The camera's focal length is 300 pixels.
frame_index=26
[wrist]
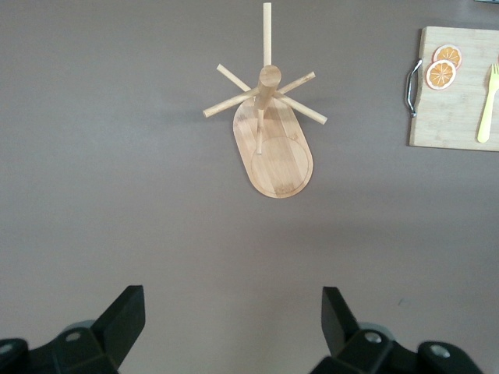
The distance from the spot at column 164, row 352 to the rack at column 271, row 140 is 53.0cm.
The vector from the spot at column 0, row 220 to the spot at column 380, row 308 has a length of 85.3cm.
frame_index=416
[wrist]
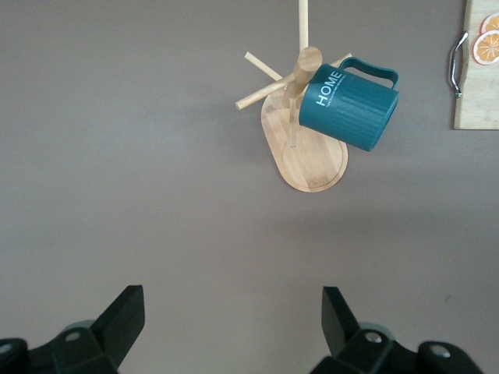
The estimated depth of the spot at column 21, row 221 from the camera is 63.9cm.
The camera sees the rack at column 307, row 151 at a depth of 59.0cm.
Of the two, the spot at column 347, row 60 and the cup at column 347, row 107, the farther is the spot at column 347, row 60.
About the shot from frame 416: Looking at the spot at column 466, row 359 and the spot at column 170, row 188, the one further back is the spot at column 170, row 188.
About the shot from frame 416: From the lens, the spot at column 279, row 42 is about 57.4cm away.
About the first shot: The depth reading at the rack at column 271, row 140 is 62.3cm.
